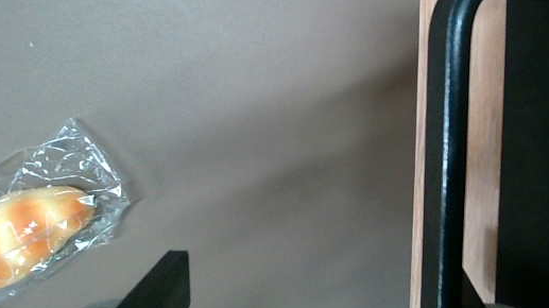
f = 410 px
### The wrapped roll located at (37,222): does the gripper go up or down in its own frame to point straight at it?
down

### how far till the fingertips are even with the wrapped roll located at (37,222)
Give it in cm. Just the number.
11

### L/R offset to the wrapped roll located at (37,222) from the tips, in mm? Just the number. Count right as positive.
-192

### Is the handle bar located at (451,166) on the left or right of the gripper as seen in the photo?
right

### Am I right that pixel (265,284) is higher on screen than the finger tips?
no

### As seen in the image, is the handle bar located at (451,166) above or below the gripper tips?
above

